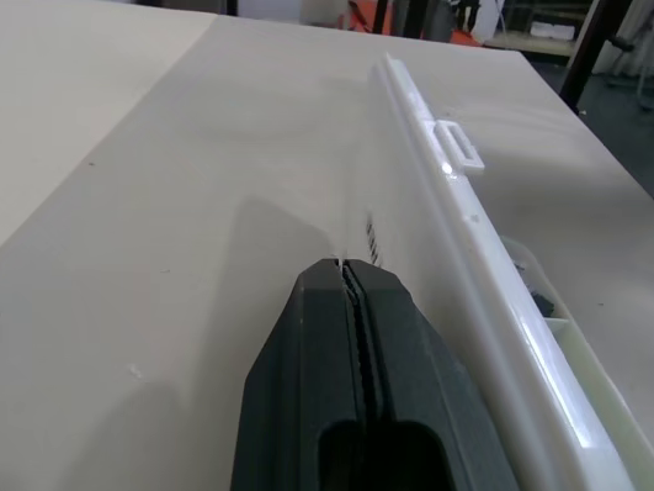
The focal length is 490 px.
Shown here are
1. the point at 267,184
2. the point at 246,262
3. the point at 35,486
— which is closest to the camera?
the point at 35,486

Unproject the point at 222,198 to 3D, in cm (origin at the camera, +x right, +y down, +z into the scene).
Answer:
(-6.0, -2.7, 27.4)

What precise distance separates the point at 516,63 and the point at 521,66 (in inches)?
0.42

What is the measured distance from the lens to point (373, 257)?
0.546ft

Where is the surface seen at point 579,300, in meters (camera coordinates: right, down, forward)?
(0.122, 0.027, 0.240)

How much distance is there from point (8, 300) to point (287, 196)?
15.0cm

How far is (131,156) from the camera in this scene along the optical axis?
0.986ft

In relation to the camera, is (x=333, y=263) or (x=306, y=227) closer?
(x=333, y=263)

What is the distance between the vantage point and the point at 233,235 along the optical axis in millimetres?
247

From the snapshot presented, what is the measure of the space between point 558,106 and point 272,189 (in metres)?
0.335

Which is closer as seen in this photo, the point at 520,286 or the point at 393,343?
the point at 393,343

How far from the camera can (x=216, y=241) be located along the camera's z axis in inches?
9.51

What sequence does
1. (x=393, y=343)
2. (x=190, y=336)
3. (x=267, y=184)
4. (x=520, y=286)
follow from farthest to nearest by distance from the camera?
1. (x=267, y=184)
2. (x=190, y=336)
3. (x=520, y=286)
4. (x=393, y=343)

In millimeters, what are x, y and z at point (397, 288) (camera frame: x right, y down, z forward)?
(11, 7, 81)

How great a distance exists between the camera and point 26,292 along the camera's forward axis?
199 millimetres

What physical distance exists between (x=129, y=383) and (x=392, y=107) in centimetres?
13.0

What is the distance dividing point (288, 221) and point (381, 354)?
0.202 m

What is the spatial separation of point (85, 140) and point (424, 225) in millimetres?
274

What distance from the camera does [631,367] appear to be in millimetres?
209

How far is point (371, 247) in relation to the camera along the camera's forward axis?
0.569ft

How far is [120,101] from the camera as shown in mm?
361

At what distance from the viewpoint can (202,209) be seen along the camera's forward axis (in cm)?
26.3

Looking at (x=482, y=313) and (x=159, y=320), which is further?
(x=159, y=320)
